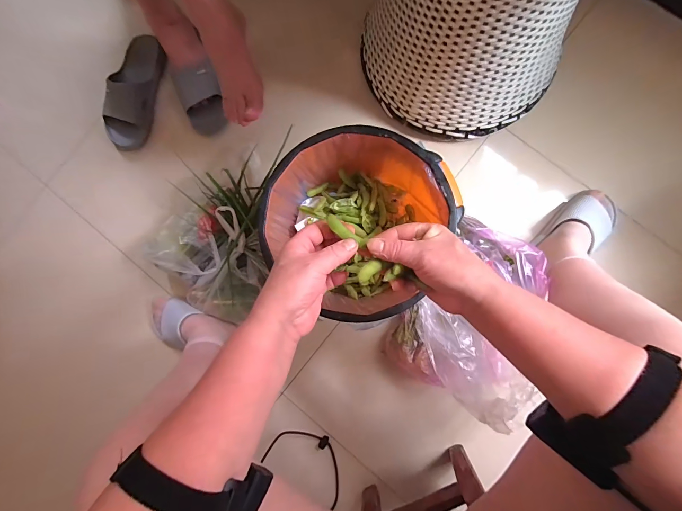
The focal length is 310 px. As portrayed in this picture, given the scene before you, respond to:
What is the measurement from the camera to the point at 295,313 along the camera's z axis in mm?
281

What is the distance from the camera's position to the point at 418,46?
561mm

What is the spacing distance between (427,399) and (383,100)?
67.1 cm

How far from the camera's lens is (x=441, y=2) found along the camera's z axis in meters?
0.47

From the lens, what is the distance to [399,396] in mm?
701

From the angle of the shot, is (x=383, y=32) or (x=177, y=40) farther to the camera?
(x=177, y=40)

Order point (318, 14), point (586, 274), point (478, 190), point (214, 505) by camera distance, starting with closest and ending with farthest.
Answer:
point (214, 505)
point (586, 274)
point (318, 14)
point (478, 190)

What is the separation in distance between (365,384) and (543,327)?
52.4cm

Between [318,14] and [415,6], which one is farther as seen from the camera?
[318,14]

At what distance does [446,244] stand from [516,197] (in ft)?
4.64

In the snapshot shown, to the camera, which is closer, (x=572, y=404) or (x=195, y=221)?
(x=572, y=404)

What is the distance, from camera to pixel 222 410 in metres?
0.25

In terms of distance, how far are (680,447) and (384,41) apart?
70.8 centimetres

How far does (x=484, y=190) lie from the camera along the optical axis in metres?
1.52

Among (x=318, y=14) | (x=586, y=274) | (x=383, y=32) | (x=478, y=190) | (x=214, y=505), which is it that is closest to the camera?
(x=214, y=505)

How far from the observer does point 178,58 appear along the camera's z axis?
0.70 m

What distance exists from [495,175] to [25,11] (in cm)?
180.5

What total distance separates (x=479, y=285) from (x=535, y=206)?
1.43 m

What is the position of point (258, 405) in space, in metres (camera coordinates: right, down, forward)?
(-0.068, 0.123, 0.259)

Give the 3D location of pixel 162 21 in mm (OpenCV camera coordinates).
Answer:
(-381, -500, 659)

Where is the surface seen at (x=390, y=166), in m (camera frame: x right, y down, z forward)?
(0.083, -0.152, 0.530)

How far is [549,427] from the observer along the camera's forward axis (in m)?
0.29

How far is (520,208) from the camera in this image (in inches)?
59.01
